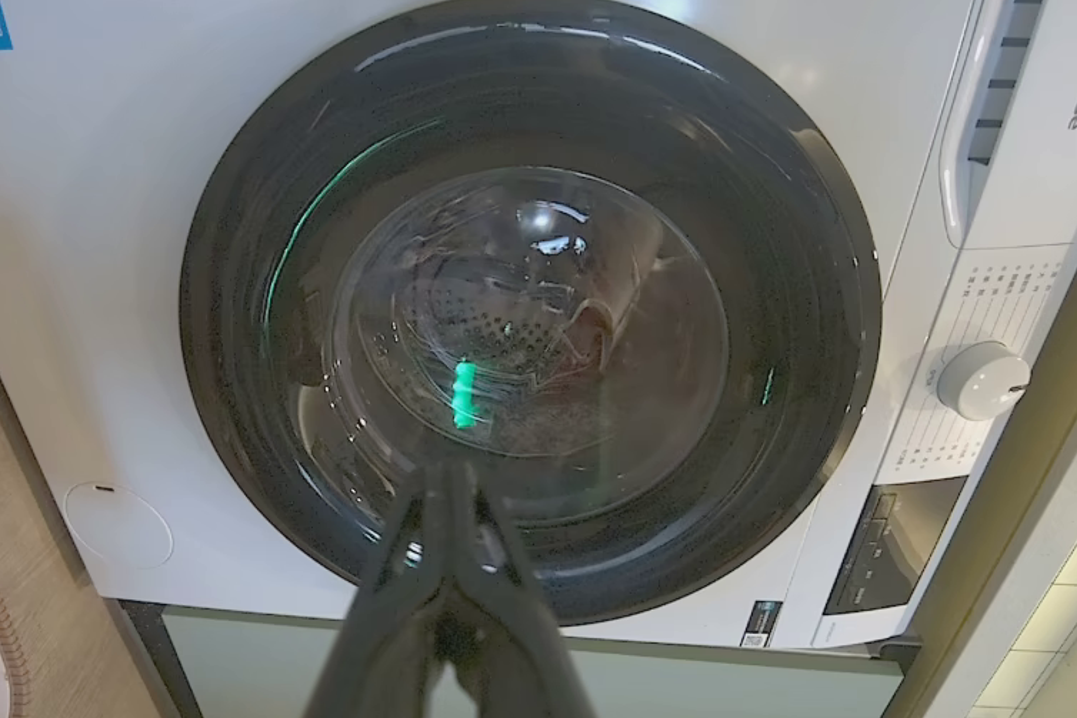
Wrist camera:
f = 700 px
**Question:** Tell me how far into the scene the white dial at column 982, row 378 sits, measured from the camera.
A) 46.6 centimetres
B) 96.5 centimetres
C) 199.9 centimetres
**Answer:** A

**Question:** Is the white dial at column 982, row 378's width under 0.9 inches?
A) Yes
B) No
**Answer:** B

